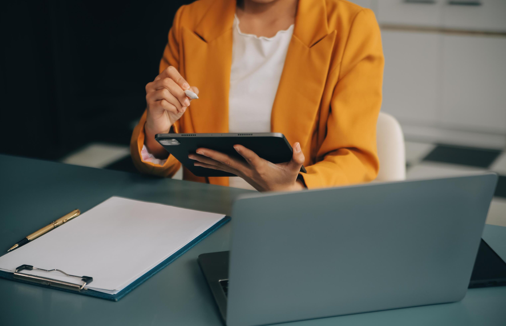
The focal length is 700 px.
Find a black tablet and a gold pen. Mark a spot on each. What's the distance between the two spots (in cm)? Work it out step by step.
Black tablet: pixel (225, 146), depth ≈ 110.4 cm
Gold pen: pixel (46, 229), depth ≈ 110.0 cm
Offset in the image plane ≈ 31.2 cm
Depth offset = 110.4 - 110.0 = 0.4 cm
Straight-line distance = sqrt(offset in the image plane^2 + depth offset^2) = sqrt(31.2^2 + 0.4^2) = 31.2 cm
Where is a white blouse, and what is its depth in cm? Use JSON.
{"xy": [250, 85], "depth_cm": 145.4}
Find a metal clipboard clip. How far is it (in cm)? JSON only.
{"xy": [51, 280], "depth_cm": 97.2}
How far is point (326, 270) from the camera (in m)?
0.869
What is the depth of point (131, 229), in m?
1.094
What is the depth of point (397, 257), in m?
0.876
